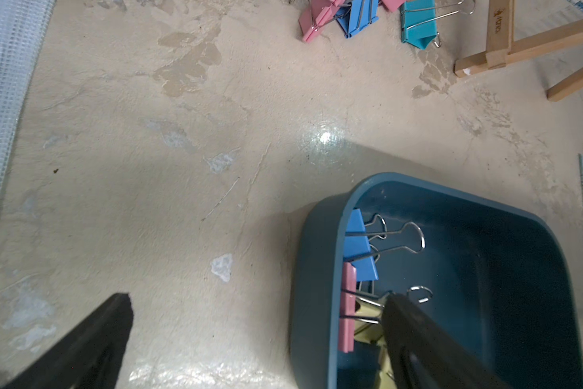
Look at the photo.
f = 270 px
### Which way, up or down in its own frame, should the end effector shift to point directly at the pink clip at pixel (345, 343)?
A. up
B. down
B

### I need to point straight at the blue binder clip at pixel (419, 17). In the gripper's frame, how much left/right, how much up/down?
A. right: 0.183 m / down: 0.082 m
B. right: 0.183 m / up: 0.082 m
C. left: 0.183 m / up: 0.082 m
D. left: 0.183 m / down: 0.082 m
B

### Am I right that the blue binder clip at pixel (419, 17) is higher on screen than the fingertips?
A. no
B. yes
B

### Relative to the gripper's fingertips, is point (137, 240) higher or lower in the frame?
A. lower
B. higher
B

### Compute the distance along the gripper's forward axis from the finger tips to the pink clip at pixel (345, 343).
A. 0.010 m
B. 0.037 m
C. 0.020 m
B

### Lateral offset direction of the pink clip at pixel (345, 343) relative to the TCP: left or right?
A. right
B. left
A

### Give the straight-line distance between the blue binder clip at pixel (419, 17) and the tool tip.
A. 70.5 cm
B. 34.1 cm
B

